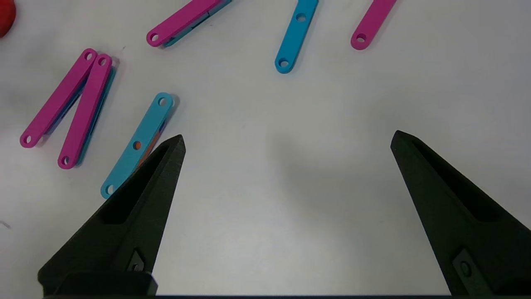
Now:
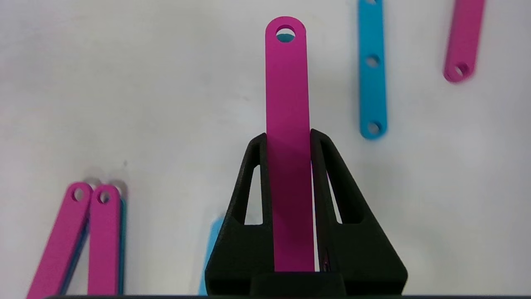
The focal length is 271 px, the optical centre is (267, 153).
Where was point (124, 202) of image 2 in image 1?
[114, 70]
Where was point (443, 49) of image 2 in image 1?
[358, 23]
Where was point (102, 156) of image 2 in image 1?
[111, 40]
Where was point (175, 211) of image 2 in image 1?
[141, 85]
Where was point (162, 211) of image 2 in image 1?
[134, 83]
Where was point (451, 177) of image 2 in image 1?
[325, 113]
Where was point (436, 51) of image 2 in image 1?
[352, 24]
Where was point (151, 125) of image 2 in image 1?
[147, 27]
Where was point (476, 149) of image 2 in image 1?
[351, 98]
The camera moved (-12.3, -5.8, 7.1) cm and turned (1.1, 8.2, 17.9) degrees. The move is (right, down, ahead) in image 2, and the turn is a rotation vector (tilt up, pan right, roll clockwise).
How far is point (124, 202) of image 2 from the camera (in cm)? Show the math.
In image 1: (114, 70)
Lens distortion: small
With the camera's turn undone = (114, 70) rotated by (-1.1, -8.2, -17.9) degrees = (39, 130)
Shift in x = 39 − 124 = -85 px
Pixels from centre = 39 − 267 = -228 px
Depth = (focal length × move right − pixels from centre × move ahead) ÷ shift = (271 × (-12.3) − (-228) × 7.1) ÷ (-85) = (-3333.3 − (-1618.8)) ÷ (-85) = -1714.5 ÷ (-85) = 20.2 cm
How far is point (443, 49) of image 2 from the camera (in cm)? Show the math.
In image 1: (358, 23)
Lens distortion: small
With the camera's turn undone = (358, 23) rotated by (-1.1, -8.2, -17.9) degrees = (275, 18)
Shift in x = 275 − 443 = -168 px
Pixels from centre = 275 − 267 = 8 px
Depth = (focal length × move right − pixels from centre × move ahead) ÷ shift = (271 × (-12.3) − 8 × 7.1) ÷ (-168) = (-3333.3 − 56.8) ÷ (-168) = -3390.1 ÷ (-168) = 20.2 cm
